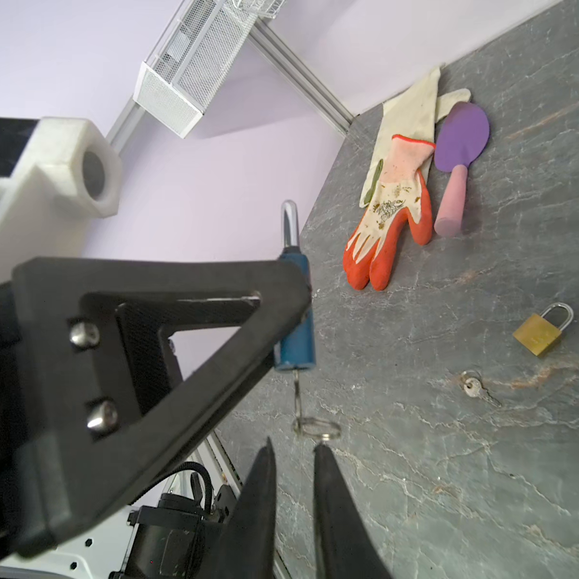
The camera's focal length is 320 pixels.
If the photo were read like a map with north at the top, which of the purple trowel @ (460, 143) or the small brass padlock @ (537, 334) would be further north? Return JSON. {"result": "the purple trowel"}
If someone said the small brass padlock @ (537, 334) is farther from the camera than the purple trowel @ (460, 143), would they be right or wrong? Return JSON. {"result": "wrong"}
With y measured downward from the top of the image, whose center has the higher y number, the purple trowel @ (460, 143) or the small brass padlock @ (537, 334)? Return JSON. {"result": "the small brass padlock"}
Would the purple trowel @ (460, 143) have to move leftward in the picture to reach its centre? Return JSON. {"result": "yes"}
